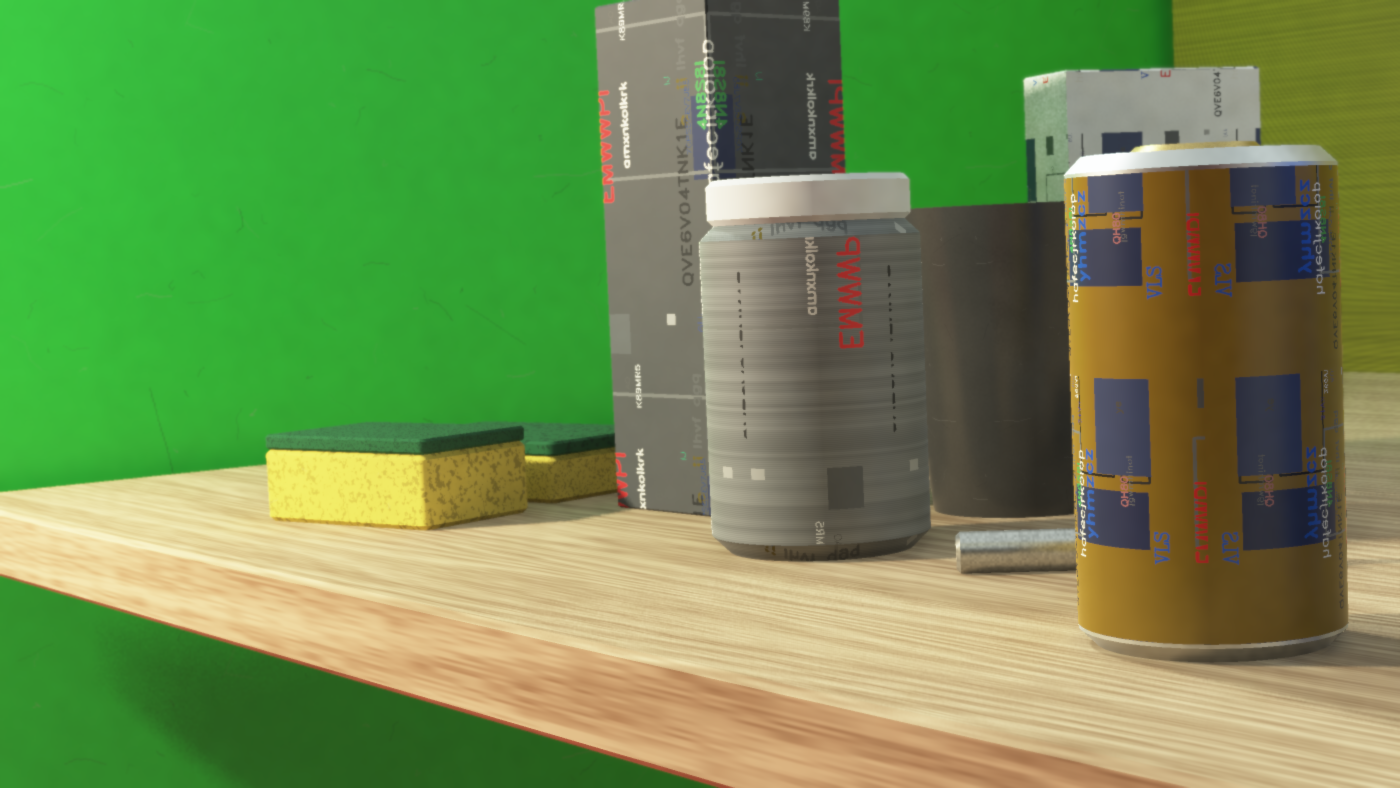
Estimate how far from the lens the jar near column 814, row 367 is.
0.693 m
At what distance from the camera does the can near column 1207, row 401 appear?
0.506 m
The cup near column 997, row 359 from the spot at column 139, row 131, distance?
0.521 m
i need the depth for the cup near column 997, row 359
0.777 m
